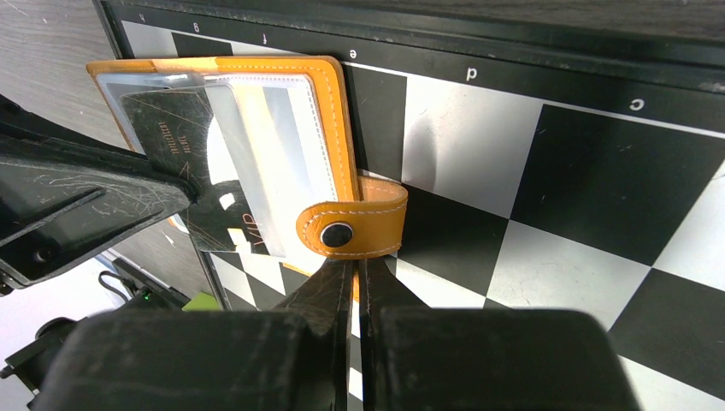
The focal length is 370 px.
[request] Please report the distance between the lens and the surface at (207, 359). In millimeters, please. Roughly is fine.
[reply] 32 millimeters
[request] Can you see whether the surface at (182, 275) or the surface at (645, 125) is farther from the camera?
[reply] the surface at (182, 275)
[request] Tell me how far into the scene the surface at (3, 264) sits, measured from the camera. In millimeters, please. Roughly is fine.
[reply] 156 millimeters
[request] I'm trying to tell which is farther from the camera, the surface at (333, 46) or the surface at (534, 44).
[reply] the surface at (333, 46)
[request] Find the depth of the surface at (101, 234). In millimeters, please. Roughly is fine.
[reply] 172 millimeters
